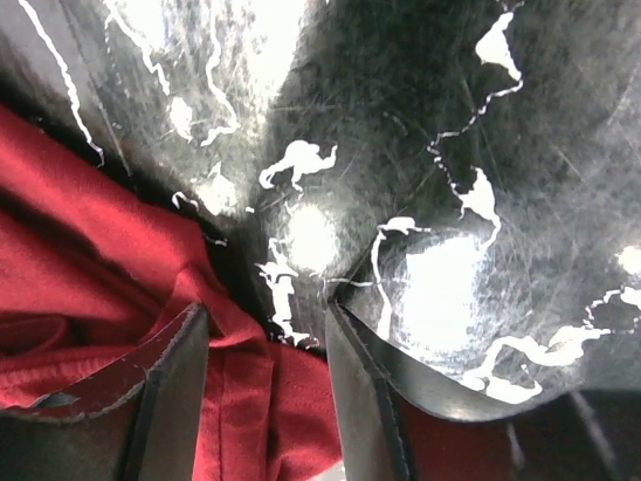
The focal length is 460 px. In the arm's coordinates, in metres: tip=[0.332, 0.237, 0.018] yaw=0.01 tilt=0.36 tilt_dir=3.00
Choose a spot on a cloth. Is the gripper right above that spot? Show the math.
Cloth: pixel (36, 273)
Spot straight below the gripper: (276, 290)
Offset right in the picture ≈ -0.075 m
Offset up in the picture ≈ 0.008 m
Picture right, in the arm's axes = (cos(yaw), sin(yaw)) = (cos(0.01), sin(0.01)) = (1.000, 0.010)
Picture up, in the arm's axes = (-sin(yaw), cos(yaw)) = (-0.010, 1.000)
Move = offset right * picture right + offset up * picture up = -0.075 * (1.000, 0.010) + 0.008 * (-0.010, 1.000) = (-0.075, 0.007) m
Goal = tip + move = (0.332, 0.237) + (-0.075, 0.007) = (0.257, 0.244) m
Distance to move = sqrt((-0.075)^2 + 0.007^2) = 0.075 m
Lined up (within 0.02 m)? 0.075 >= 0.02, so no
